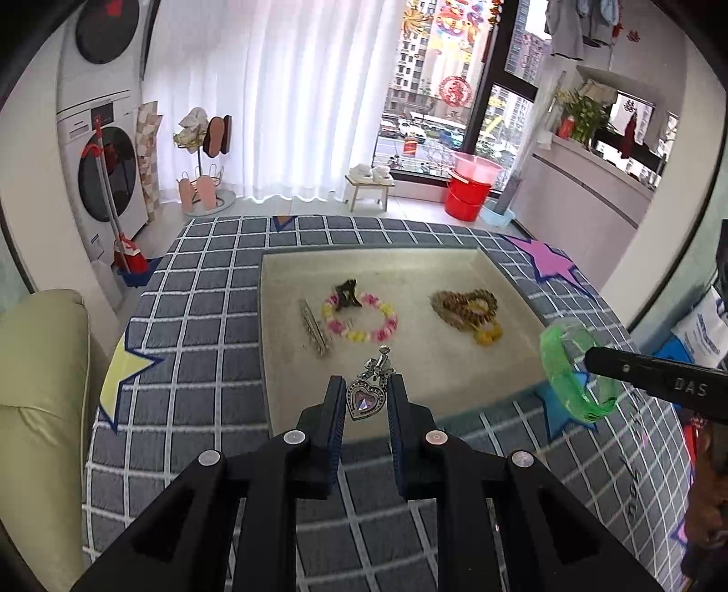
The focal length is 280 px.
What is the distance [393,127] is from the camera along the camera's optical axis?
1.623 m

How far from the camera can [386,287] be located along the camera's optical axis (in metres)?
0.316

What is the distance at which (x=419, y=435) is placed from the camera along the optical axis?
83 millimetres

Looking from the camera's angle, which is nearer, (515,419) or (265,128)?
(515,419)

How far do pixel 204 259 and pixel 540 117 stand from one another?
233.2cm

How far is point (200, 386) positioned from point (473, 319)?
270 mm

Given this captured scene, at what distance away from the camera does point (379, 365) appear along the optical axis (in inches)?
5.47

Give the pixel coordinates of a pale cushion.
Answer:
(37, 387)

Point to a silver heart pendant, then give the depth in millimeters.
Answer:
[364,403], 127 millimeters

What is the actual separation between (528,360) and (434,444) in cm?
25.2

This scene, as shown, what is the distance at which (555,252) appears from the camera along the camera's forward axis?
50.8cm

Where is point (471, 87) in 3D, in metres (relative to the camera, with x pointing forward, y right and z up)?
(1.442, 0.750, 1.613)

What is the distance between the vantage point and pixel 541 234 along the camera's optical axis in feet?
5.527

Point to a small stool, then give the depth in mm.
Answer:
(369, 187), 1600 mm

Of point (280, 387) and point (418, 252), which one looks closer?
point (280, 387)

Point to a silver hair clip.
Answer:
[316,330]

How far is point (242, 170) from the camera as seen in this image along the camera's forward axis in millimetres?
1512

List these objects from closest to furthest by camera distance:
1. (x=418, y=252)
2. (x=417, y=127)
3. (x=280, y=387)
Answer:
1. (x=280, y=387)
2. (x=418, y=252)
3. (x=417, y=127)

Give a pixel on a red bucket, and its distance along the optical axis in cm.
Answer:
(469, 191), 170.7 cm

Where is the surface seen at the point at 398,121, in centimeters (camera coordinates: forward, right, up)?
(159.8, 21.7, 129.7)

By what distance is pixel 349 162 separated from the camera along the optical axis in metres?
1.621

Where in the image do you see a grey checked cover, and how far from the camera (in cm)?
[205,319], 24.6 cm

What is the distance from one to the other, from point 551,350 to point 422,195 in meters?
2.064
